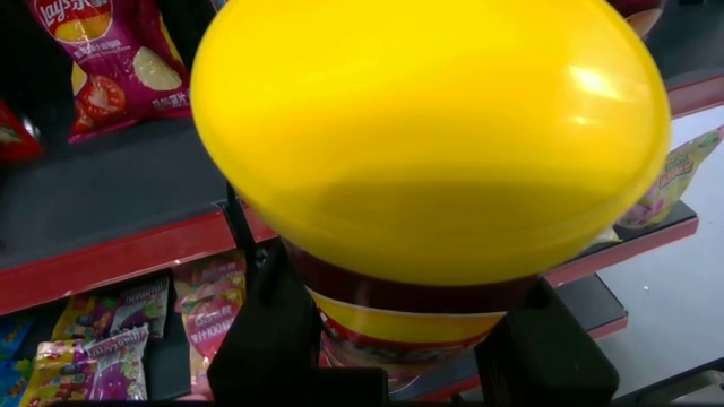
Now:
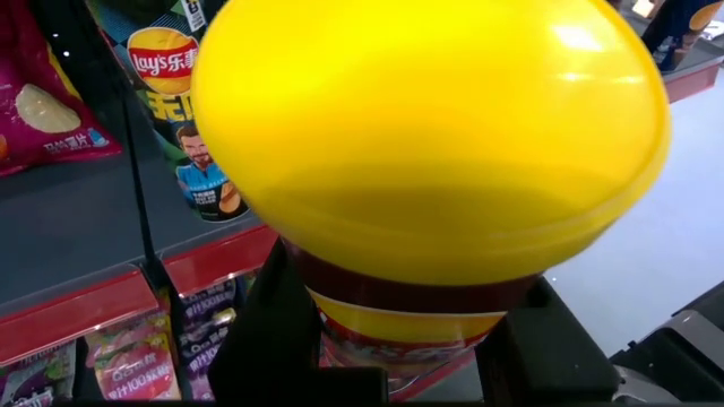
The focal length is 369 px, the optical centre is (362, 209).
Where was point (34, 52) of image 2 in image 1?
[149, 20]
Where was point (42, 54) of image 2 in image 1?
[155, 22]
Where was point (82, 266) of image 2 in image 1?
[174, 204]
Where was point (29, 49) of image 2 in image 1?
[146, 17]
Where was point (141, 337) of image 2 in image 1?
[220, 291]
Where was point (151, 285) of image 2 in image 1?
[230, 227]
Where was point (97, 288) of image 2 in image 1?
[186, 224]
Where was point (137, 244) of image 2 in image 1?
[221, 189]
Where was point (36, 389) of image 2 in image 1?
[136, 323]
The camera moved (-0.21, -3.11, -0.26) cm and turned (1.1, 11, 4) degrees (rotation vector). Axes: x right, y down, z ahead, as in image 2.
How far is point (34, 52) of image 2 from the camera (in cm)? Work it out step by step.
Match in image 1: (149, 20)
Lens distortion: small
Corrected for the turn = (149, 20) rotated by (-1.1, -11, -4) degrees = (29, 21)
Parallax in y = 21 − 52 = -31 px
Pixels from centre = 21 − 209 = -188 px
Depth = (focal length × move down − pixels from centre × move ahead) / parallax = (369 × (-3.11) − (-188) × (-0.26)) / (-31) = (-1147.59 − 48.88) / (-31) = -1196.47 / (-31) = 38.6 cm
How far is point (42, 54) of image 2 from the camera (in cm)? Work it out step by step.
Match in image 1: (155, 22)
Lens distortion: small
Corrected for the turn = (155, 22) rotated by (-1.1, -11, -4) degrees = (37, 24)
Parallax in y = 24 − 54 = -30 px
Pixels from centre = 24 − 209 = -185 px
Depth = (focal length × move down − pixels from centre × move ahead) / parallax = (369 × (-3.11) − (-185) × (-0.26)) / (-30) = (-1147.59 − 48.1) / (-30) = -1195.69 / (-30) = 39.9 cm
